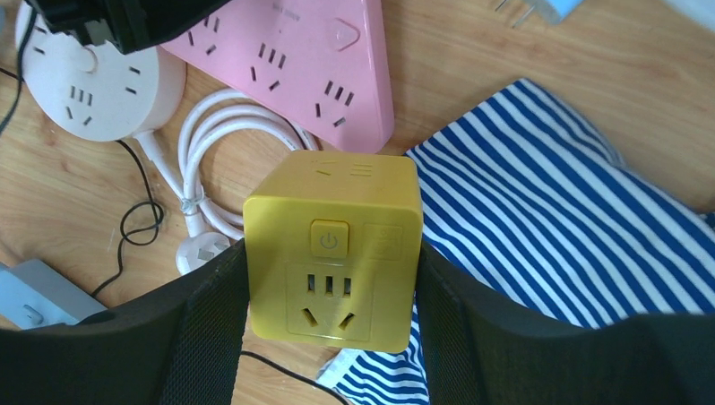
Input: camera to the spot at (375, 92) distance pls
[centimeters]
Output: 20.1 centimeters
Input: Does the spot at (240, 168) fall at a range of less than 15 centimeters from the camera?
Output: no
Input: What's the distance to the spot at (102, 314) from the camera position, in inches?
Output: 3.0 inches
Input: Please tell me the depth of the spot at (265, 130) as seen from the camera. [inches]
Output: 9.5 inches
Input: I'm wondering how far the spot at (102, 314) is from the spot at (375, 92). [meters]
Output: 0.161 meters
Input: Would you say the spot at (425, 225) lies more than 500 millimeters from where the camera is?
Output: no
